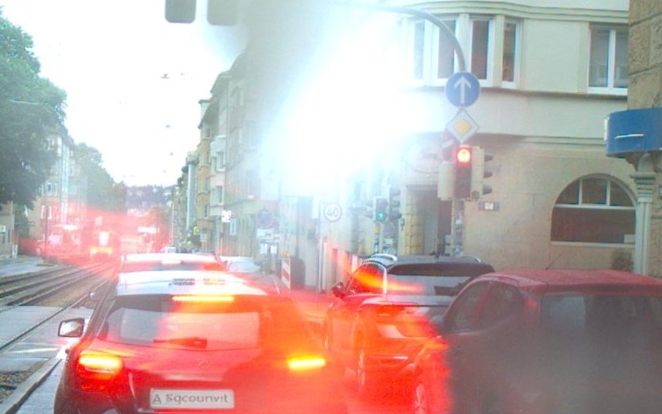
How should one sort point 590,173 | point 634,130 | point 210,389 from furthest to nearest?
1. point 590,173
2. point 634,130
3. point 210,389

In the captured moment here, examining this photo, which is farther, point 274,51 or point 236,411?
point 274,51

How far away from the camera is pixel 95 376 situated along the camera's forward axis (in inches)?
295

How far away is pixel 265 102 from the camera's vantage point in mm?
73343

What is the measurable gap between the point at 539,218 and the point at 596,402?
26.3m

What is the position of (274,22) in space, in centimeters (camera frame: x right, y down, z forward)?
(-315, -967, 7327)

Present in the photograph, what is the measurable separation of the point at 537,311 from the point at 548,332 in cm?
19

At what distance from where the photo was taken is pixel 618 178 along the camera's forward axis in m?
35.8

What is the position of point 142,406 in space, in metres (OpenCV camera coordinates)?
(-1.07, 1.09, 7.48)

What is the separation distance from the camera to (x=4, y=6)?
256ft

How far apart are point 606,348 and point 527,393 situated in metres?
0.65

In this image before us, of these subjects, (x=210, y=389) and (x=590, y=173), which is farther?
(x=590, y=173)

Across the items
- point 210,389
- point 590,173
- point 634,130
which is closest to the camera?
point 210,389

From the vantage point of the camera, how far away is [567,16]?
35.5 m

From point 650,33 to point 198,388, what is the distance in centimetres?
1350

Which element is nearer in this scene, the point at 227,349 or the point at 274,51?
the point at 227,349

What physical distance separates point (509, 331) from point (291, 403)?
8.40 ft

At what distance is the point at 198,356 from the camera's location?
24.6 feet

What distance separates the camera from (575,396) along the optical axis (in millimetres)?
9231

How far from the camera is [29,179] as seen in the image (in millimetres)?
77471

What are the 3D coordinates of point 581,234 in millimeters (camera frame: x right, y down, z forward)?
(7475, 788, 40838)

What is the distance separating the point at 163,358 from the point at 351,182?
39739 mm

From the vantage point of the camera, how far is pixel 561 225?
132ft
